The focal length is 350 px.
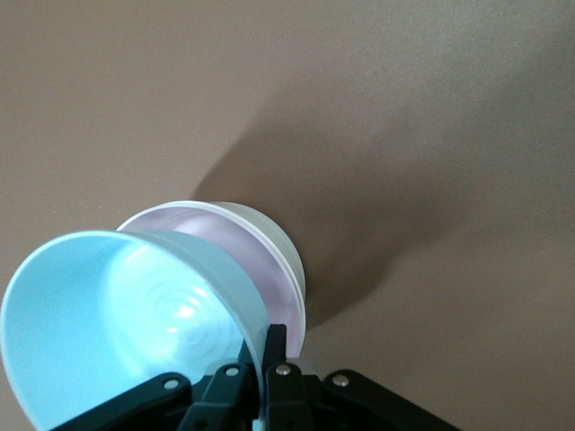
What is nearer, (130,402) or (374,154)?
(130,402)

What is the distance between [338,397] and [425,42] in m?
0.16

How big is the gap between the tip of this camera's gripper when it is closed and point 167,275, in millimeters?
57

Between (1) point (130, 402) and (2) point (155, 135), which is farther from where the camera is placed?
(2) point (155, 135)

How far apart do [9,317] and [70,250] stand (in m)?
0.03

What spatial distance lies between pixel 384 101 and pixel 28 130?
25.8 centimetres

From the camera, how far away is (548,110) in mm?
163

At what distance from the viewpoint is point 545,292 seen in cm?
18.4

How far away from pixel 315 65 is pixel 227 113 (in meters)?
0.06

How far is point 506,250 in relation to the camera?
18.4 centimetres

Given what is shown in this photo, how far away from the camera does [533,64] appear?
0.524 feet

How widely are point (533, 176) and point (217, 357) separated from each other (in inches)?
7.14

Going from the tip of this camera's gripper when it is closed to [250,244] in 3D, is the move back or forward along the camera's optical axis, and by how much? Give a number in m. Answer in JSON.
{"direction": "forward", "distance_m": 0.039}

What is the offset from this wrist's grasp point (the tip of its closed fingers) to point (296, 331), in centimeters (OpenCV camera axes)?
(1.4, 0.3, 2.6)

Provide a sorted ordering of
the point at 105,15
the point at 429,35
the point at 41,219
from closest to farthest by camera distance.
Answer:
the point at 429,35, the point at 105,15, the point at 41,219

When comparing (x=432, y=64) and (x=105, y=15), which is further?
(x=105, y=15)

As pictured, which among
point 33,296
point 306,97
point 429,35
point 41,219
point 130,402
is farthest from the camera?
point 41,219

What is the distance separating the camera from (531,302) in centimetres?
18.7

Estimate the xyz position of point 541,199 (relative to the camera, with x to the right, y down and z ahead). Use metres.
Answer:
(0.126, -0.009, 0.173)

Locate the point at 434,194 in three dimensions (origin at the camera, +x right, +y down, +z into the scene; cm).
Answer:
(7.8, -1.2, 18.8)

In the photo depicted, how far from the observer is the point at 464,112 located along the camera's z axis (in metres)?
0.17

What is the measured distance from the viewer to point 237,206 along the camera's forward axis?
21.3 cm

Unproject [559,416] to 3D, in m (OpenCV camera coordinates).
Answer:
(0.155, 0.115, 0.199)

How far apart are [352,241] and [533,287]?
0.10m

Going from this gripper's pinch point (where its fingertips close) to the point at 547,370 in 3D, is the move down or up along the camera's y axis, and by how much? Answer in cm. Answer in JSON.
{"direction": "down", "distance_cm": 2.7}

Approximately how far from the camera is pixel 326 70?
0.19 metres

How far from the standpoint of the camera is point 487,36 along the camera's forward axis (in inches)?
6.38
